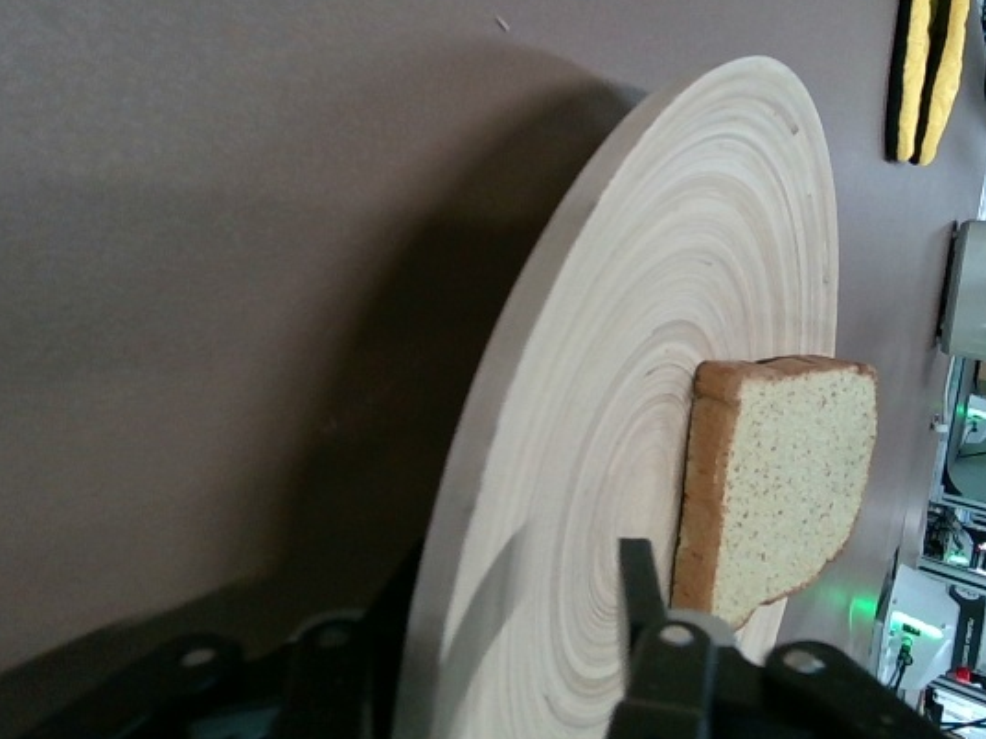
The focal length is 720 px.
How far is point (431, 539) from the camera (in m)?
0.112
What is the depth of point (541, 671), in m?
0.201
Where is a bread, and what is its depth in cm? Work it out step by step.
Location: (784, 475)
Edge pixels: (763, 603), (790, 357)
Apparent size = sqrt((790 - 763)^2 + (603 - 357)^2) = 247 px
Real size: about 10.7 cm
Distance = focal length * real size / apparent size = 720 * 10.7 / 247 = 31.2 cm
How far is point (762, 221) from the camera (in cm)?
27.1
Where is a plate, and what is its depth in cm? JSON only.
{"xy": [609, 410], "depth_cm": 21.5}
